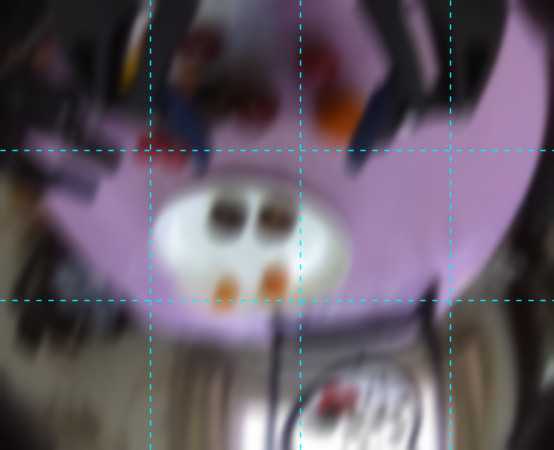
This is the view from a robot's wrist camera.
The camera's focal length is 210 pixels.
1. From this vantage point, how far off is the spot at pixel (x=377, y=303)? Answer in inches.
15
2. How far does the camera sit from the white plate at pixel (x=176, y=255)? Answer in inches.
11
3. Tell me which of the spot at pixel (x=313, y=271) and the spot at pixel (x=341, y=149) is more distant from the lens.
spot at pixel (x=313, y=271)
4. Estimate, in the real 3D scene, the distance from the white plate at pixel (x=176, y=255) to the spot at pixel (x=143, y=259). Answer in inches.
4
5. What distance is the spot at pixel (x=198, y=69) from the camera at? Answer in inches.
5
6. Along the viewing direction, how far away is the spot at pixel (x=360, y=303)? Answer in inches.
15
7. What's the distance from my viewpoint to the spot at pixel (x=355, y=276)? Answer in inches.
12
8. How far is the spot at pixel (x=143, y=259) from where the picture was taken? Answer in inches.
12
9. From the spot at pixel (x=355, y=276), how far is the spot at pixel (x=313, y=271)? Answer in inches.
3
